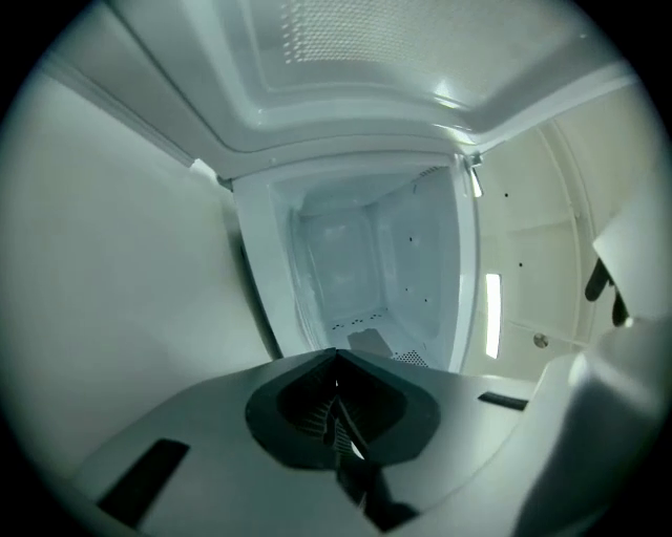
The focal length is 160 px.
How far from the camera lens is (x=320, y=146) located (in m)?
0.087

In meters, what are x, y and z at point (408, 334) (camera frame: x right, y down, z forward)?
(0.156, 0.140, 0.309)

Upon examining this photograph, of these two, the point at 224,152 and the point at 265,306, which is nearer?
the point at 224,152

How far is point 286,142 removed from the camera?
7.5 centimetres

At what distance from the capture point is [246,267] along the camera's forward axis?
14.9 centimetres

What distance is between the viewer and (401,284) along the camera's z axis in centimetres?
34.1

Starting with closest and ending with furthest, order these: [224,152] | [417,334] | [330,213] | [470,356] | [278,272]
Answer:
[224,152] < [278,272] < [470,356] < [417,334] < [330,213]

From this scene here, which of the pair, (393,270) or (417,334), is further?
(393,270)

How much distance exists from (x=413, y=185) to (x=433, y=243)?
0.085 metres

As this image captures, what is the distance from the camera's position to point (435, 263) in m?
0.201

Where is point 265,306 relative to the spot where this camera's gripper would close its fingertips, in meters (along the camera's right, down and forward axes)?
(-0.067, -0.022, 0.014)

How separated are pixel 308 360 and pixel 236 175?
0.137 metres

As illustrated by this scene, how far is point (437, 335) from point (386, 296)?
7.66 inches

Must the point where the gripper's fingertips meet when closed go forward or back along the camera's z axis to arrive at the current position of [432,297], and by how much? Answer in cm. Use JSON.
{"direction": "forward", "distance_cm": 12.1}

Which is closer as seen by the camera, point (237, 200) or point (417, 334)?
point (237, 200)

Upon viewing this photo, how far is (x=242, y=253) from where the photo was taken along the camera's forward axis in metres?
0.146

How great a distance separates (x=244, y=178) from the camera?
10.1cm

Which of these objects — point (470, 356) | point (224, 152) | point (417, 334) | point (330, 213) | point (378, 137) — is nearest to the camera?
point (224, 152)

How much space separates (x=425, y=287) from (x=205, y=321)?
288 millimetres

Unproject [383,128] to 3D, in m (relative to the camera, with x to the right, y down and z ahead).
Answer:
(0.029, -0.087, 0.076)

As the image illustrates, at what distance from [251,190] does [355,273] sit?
1.062ft

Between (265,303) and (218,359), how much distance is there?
0.180 ft

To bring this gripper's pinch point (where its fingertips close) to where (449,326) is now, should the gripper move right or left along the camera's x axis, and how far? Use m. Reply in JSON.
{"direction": "right", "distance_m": 0.145}

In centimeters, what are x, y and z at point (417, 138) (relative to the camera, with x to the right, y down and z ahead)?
(5.9, -9.6, 8.9)

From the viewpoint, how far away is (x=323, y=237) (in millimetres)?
373

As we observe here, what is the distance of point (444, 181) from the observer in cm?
13.5

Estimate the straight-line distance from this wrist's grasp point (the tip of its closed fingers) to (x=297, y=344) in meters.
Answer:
0.052
